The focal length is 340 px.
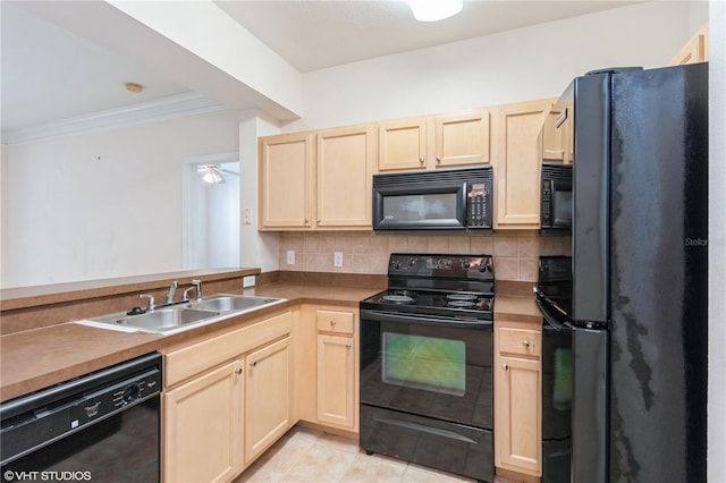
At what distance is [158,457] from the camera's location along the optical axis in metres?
1.28

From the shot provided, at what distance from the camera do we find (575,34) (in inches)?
83.5

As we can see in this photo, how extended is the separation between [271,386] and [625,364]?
1659 millimetres

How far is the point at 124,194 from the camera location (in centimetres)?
373

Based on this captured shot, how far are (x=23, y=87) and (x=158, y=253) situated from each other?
1900 mm

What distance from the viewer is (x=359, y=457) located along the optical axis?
1.98m

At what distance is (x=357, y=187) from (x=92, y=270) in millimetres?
3541

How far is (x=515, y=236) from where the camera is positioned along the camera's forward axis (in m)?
2.24

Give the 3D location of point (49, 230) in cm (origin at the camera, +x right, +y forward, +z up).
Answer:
(-391, 421, 13)

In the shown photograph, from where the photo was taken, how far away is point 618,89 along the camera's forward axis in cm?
111

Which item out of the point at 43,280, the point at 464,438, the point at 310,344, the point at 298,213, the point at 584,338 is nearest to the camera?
the point at 584,338

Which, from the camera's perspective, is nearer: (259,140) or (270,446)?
(270,446)

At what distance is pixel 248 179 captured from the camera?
274 cm

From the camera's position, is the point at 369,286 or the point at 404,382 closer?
the point at 404,382

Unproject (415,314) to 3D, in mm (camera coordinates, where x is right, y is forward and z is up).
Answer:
(292, 1871, -405)

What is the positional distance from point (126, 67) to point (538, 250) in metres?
3.39

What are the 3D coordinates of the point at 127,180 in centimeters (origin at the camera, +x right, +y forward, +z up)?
(-258, 371, 67)

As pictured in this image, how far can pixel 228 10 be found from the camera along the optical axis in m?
2.04

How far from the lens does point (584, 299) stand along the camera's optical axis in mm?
1146

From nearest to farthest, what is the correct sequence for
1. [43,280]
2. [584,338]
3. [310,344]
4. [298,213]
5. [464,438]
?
[584,338]
[464,438]
[310,344]
[298,213]
[43,280]

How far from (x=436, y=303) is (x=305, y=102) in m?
1.97

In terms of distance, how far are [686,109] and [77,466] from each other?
2.17 m
